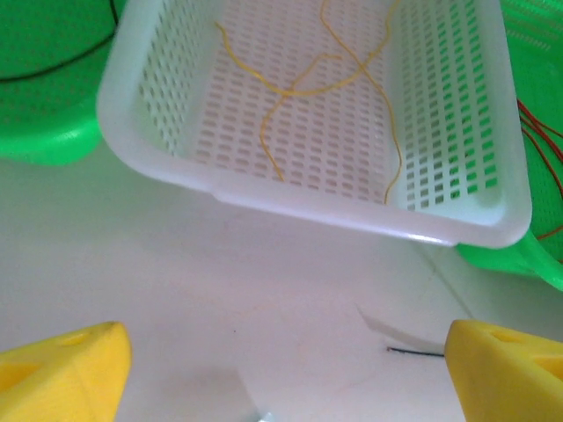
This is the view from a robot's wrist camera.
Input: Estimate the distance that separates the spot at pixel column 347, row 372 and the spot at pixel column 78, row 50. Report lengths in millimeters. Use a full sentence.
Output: The real-world distance between the spot at pixel column 347, row 372 and the spot at pixel column 78, row 50 is approximately 328 mm.
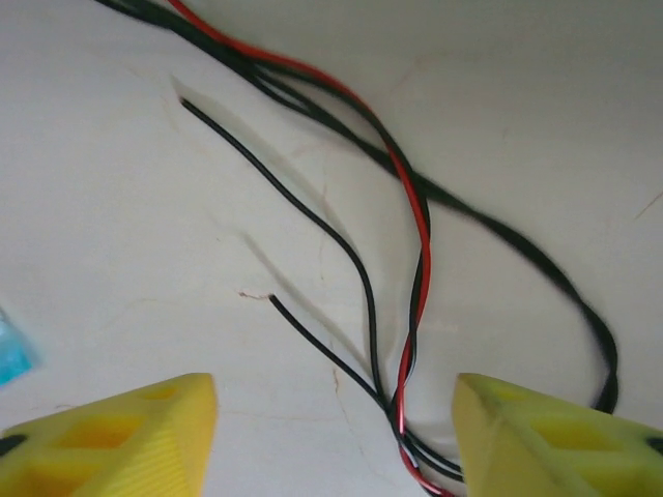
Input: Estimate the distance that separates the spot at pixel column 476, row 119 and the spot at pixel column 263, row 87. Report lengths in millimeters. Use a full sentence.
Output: The real-world distance between the spot at pixel column 476, row 119 and the spot at pixel column 263, row 87 is approximately 84 mm.
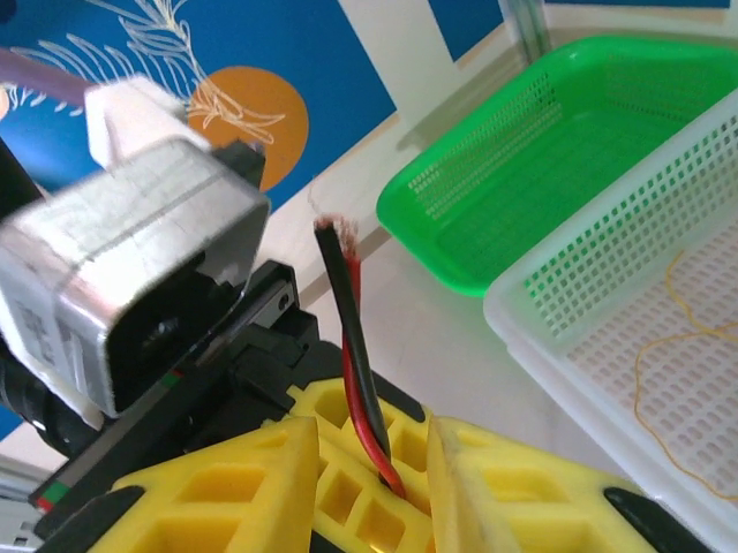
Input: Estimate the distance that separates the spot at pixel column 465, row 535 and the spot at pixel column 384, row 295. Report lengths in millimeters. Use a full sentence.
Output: The real-world distance between the spot at pixel column 465, row 535 and the spot at pixel column 384, row 295 is approximately 564 mm.
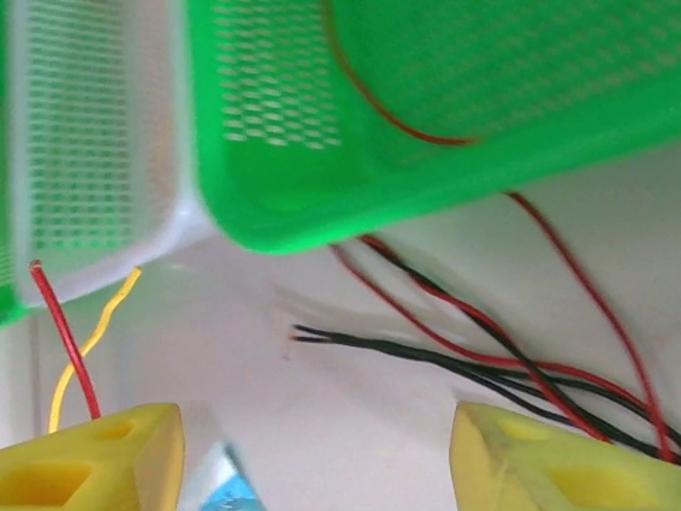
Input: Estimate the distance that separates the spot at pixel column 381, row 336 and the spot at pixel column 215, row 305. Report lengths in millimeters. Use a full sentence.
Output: The real-world distance between the spot at pixel column 381, row 336 and the spot at pixel column 215, row 305 is approximately 161 mm.
